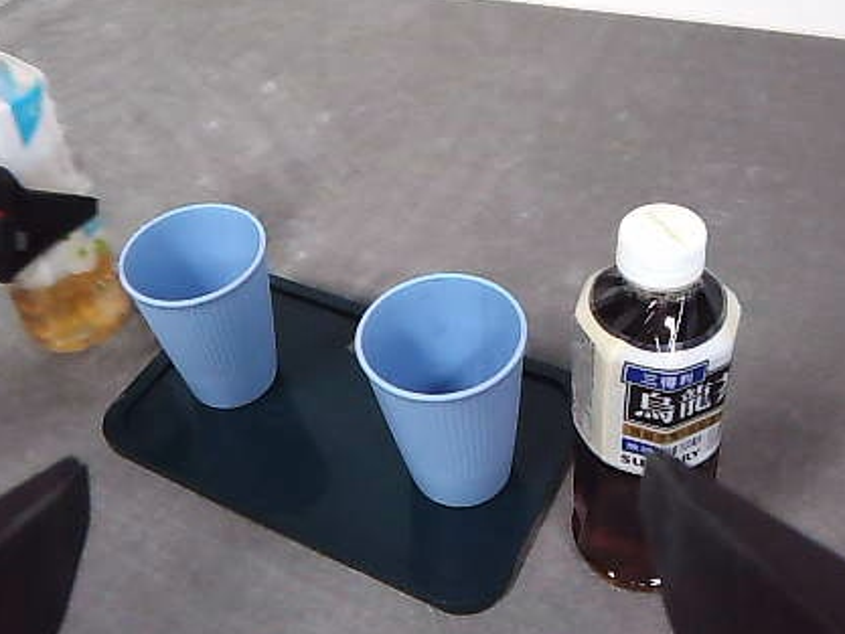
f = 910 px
breadth of the cup seen at (x=440, y=339) (inches) = 3
object length the cup seen at (x=440, y=339) (inches) = 5
